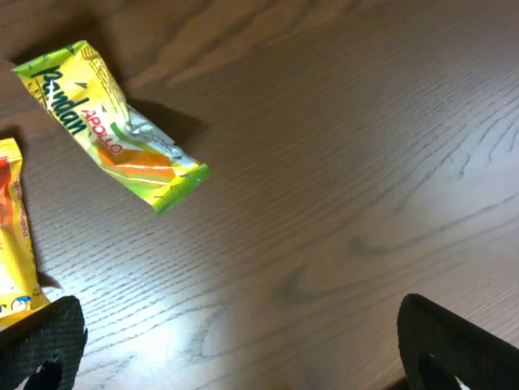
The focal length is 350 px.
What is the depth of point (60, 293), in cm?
25.4
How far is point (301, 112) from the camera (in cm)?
27.2
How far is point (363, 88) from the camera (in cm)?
28.2
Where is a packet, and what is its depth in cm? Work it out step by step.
Pixel: (67, 79)
Edge pixels: (45, 55), (183, 197)
Apparent size = sqrt((183 - 45)**2 + (197 - 55)**2) = 198 px
Physical size ~ 11.5 cm
Distance = focal length * physical size / apparent size = 350 * 11.5 / 198 = 20.3 cm
